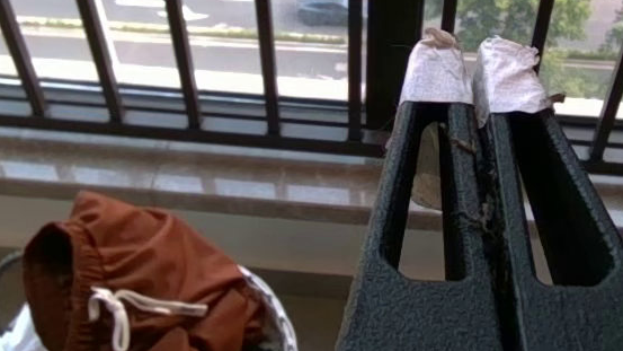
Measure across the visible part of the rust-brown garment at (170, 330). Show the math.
Actual size ≈ 24.8 cm
Edges: (37, 330), (263, 330)
Size in the image = 263 - 37 = 226 px
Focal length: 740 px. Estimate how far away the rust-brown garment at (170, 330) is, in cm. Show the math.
Distance from the camera = focal length × actual size / size in the image = 740 × 24.8 / 226 = 81.2 cm
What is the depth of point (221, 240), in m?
1.253
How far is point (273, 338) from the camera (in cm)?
91.4
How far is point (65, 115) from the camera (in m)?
1.178
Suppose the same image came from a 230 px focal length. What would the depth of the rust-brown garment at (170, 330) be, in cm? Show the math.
Distance from the camera = focal length × actual size / size in the image = 230 × 24.8 / 226 = 25.2 cm
